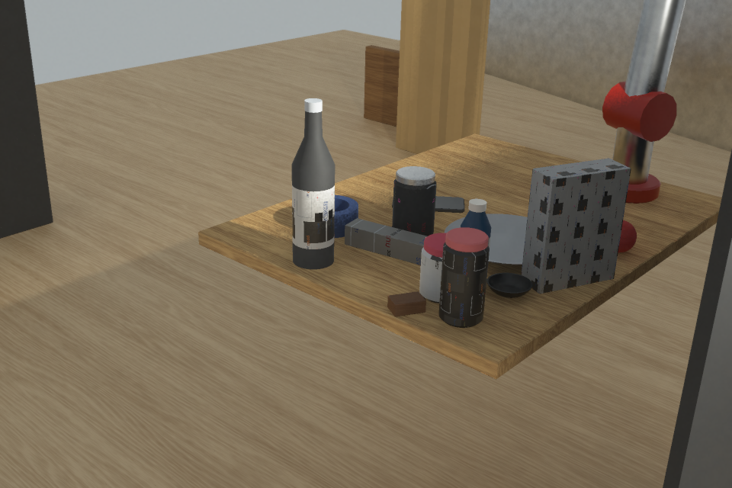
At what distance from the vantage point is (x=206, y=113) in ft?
16.989

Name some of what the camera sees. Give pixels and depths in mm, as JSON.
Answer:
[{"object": "box", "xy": [574, 223], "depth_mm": 1482}]

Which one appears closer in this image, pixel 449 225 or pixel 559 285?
pixel 559 285

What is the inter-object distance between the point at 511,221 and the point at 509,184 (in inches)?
10.66

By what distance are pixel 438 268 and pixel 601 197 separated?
30.8 centimetres

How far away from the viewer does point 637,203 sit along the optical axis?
1.919m

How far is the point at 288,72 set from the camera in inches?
244.38

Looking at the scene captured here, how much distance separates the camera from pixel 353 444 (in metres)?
2.324

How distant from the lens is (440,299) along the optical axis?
55.34 inches

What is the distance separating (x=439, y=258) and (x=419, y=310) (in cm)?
9.1

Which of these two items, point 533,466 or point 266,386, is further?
point 266,386

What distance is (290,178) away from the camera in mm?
4193

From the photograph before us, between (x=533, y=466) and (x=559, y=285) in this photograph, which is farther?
(x=533, y=466)

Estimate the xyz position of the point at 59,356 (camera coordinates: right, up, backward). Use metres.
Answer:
(-0.940, -0.345, -2.690)

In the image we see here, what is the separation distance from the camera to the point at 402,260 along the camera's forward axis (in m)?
1.622

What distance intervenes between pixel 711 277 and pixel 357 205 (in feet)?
2.739

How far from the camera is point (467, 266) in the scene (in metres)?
1.346

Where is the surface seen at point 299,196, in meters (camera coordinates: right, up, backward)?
(-0.117, 0.083, -1.529)
